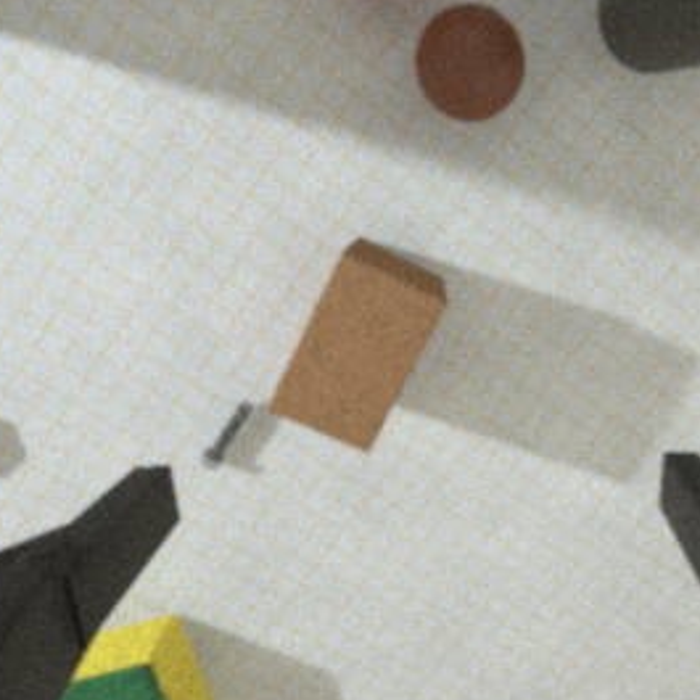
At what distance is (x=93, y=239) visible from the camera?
0.258 m

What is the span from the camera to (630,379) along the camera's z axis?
24.4 cm

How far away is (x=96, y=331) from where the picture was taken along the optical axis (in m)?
0.270

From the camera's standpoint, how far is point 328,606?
296 mm

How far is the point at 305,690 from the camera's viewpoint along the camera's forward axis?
312 mm

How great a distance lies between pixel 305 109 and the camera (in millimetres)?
232

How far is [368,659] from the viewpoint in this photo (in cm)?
30.3

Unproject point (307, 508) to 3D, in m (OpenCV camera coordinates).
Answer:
(-0.015, 0.071, 0.282)

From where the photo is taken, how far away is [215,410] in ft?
0.898

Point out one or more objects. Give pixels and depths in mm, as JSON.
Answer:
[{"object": "bolt", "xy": [225, 437], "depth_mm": 269}, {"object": "ball", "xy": [468, 62], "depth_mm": 182}, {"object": "box", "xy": [360, 344], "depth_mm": 204}]
